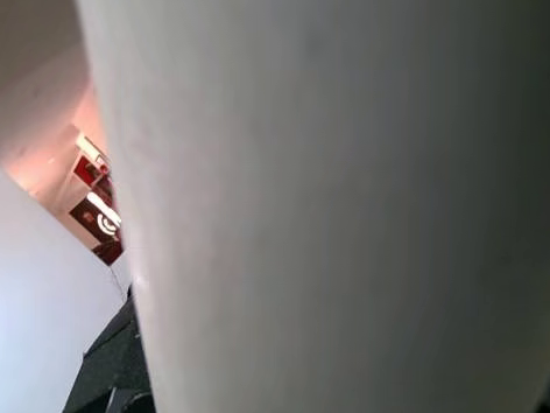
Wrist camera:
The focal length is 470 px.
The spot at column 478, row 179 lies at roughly 0.043 m from the camera.
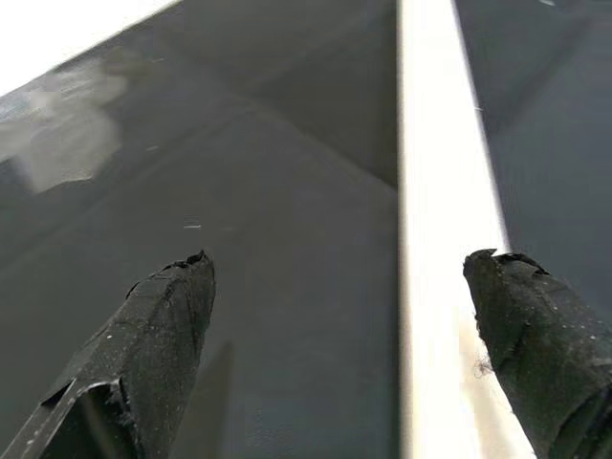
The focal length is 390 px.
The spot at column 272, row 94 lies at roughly 0.251 m from the camera.
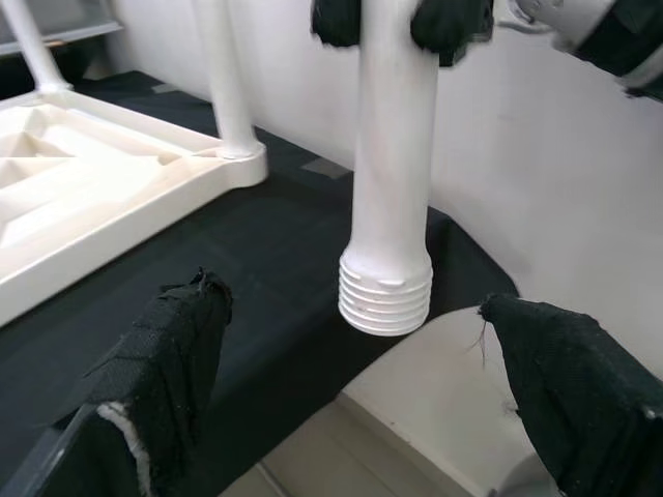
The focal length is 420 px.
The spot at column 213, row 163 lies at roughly 0.527 m from the camera.
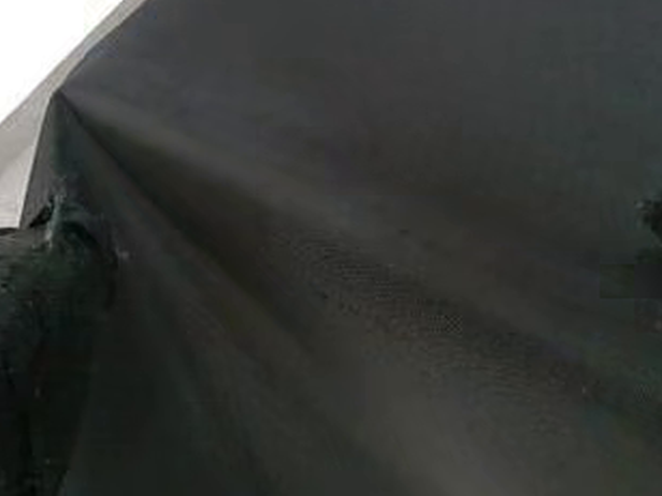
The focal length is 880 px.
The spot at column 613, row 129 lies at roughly 0.134 m from the camera.
